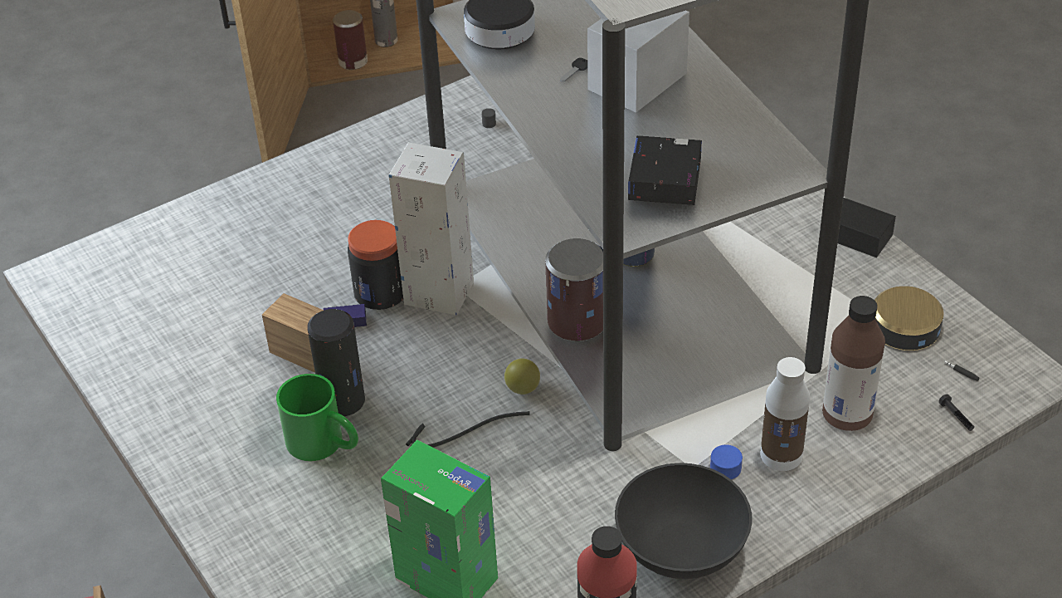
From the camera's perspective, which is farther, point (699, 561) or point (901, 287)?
point (901, 287)

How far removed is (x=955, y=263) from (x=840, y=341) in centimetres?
146.9

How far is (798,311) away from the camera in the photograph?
2.047m

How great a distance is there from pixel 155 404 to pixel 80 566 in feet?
2.932

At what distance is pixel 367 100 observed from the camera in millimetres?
3653

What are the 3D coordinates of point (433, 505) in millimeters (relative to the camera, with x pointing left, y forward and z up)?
(97, 1626, -204)

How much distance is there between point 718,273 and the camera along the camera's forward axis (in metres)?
2.090

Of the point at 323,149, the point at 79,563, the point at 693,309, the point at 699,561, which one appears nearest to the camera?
the point at 699,561

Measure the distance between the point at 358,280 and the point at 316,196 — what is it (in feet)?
0.795

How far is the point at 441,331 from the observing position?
2.043 m

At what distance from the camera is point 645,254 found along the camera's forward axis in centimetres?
208.9

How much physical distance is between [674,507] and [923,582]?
3.290 feet

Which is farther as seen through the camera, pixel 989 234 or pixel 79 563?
pixel 989 234

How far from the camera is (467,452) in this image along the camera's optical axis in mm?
1899

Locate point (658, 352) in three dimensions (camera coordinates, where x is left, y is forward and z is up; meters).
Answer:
(-0.155, 1.993, -0.065)

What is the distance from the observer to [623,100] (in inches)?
61.07

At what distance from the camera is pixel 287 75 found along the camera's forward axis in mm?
3509

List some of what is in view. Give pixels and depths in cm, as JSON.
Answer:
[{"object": "cylinder", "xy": [489, 118], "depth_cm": 232.3}, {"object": "bolt", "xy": [955, 411], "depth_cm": 190.5}]
